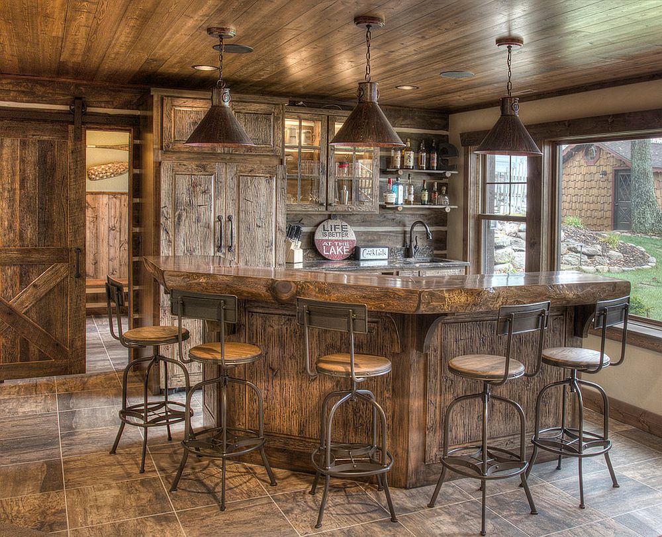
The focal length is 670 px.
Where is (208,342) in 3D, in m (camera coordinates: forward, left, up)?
(4.33, 0.80, -0.48)

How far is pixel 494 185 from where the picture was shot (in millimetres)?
6715

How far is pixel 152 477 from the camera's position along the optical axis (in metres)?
3.88

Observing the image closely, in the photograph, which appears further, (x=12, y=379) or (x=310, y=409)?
(x=12, y=379)

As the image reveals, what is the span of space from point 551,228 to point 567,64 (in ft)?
5.44

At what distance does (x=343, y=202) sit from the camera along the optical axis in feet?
21.2

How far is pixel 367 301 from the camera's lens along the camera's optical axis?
337 cm

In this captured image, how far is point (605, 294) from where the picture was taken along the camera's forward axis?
3.86 meters

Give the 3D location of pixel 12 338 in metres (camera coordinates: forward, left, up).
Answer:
(5.82, 2.79, -0.62)

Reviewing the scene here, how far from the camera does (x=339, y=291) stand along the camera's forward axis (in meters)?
3.41

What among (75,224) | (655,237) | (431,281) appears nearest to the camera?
(431,281)

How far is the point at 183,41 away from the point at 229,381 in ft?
7.05

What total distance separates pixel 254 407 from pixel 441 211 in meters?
3.99

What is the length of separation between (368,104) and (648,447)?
2993 mm

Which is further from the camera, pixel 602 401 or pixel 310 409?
pixel 602 401

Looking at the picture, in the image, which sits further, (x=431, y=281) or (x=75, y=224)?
(x=75, y=224)

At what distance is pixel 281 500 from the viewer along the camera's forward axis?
3.57 metres

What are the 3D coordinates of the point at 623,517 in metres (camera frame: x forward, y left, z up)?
(3.43, -1.51, -1.28)

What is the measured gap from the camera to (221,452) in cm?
376

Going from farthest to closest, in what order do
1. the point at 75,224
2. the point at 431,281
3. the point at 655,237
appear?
1. the point at 75,224
2. the point at 655,237
3. the point at 431,281

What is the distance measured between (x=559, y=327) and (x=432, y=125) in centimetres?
360

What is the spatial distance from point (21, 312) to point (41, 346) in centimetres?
36

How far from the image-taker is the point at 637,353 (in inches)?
198
